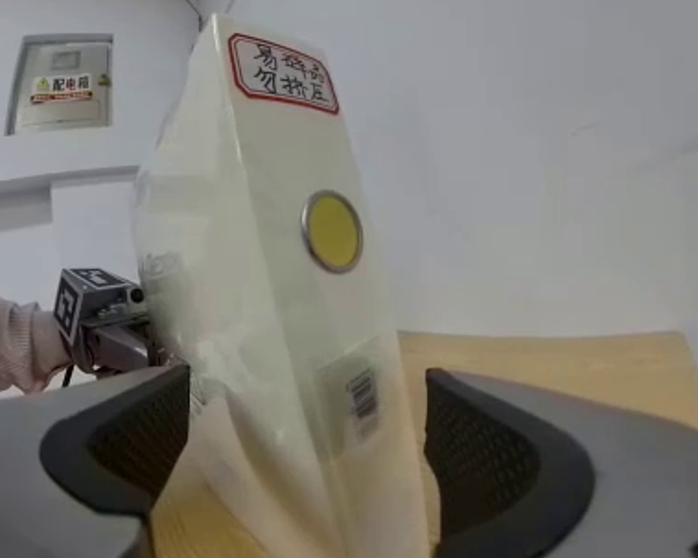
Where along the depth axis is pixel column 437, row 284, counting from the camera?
21.9 inches
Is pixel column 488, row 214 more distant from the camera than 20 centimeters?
Yes
